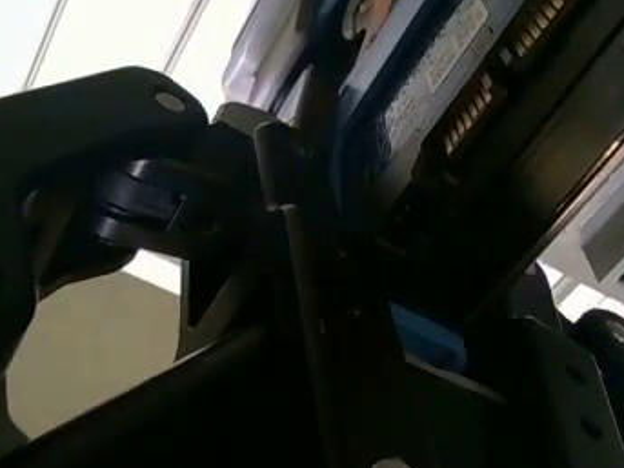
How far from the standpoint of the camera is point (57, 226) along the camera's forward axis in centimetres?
9.1

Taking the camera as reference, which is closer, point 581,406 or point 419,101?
point 581,406

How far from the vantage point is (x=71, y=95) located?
9.5 cm

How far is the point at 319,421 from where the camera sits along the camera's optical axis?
0.068 meters

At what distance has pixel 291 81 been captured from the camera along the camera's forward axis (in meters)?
0.186

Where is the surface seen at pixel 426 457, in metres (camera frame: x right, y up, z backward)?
(0.011, -0.021, -0.069)

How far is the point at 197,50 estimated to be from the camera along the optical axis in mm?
241

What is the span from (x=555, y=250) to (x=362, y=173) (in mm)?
175

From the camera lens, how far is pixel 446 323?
0.105 metres

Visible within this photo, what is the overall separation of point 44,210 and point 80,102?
16 mm

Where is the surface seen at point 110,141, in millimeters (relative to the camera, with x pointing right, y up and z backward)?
(-26, 12, -92)

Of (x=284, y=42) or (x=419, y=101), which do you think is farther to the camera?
(x=284, y=42)

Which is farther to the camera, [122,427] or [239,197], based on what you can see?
[239,197]

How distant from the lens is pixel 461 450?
0.271 ft

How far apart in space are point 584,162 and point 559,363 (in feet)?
0.085

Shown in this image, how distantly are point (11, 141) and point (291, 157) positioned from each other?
42 mm

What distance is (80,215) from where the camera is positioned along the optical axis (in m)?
0.096

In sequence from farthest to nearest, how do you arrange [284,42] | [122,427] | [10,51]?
[10,51] → [284,42] → [122,427]

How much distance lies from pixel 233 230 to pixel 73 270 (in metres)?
0.023

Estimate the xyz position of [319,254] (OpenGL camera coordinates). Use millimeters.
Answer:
(1, -2, -90)

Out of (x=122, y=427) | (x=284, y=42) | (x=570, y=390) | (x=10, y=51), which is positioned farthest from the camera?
(x=10, y=51)

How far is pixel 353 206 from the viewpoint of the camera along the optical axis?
11.5 cm

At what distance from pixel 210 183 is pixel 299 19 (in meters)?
0.122
